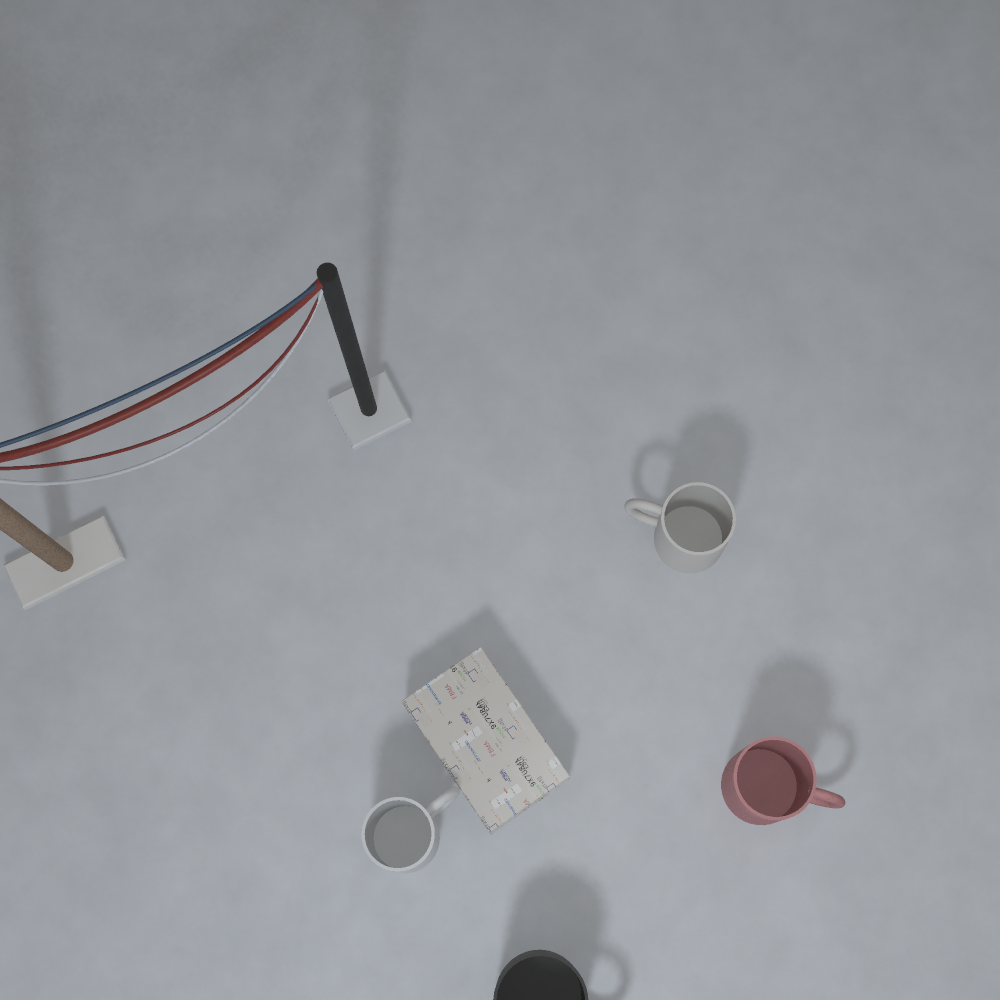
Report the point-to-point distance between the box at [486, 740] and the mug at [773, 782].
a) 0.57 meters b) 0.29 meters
b

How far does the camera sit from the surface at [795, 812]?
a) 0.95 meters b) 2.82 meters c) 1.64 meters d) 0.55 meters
c

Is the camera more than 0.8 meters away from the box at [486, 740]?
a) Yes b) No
a

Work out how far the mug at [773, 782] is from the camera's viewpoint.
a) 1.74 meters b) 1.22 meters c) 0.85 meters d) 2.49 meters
a

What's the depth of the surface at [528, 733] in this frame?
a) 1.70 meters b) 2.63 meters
a

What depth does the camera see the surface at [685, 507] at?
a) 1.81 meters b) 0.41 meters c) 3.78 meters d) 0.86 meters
a

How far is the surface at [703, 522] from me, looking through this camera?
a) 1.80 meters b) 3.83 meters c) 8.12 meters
a

